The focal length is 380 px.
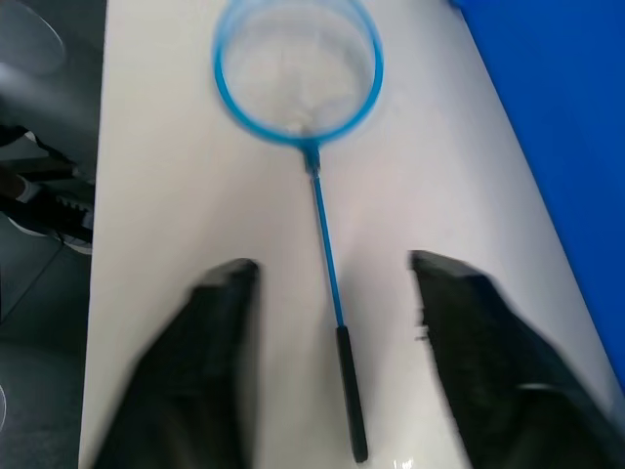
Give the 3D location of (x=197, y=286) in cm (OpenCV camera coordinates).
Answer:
(-2.3, 1.1, 7.5)

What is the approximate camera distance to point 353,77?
0.171 metres

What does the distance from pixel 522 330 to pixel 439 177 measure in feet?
0.356

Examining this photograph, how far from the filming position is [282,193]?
0.498 ft

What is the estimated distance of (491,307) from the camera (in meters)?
0.069

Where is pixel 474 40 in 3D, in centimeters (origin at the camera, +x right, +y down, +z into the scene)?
(8.3, -9.9, 19.5)

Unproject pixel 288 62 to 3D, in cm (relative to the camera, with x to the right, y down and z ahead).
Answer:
(-1.1, -7.6, 17.0)

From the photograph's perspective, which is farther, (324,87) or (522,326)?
(324,87)

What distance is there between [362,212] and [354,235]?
11mm

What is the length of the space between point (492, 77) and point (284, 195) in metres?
0.124

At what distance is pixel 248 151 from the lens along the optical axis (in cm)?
15.7

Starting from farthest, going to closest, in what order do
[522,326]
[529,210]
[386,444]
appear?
[529,210], [386,444], [522,326]

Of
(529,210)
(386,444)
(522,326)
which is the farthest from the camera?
(529,210)

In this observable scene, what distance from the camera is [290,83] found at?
16.6 cm

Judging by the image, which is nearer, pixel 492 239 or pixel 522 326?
pixel 522 326

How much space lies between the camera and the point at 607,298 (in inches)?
5.99

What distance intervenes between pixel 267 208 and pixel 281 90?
5.5 cm

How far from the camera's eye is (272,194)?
0.496ft

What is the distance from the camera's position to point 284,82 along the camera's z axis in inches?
6.55

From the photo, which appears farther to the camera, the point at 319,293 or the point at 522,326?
the point at 319,293

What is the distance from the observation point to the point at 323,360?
0.428 feet

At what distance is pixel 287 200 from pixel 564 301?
0.124 metres
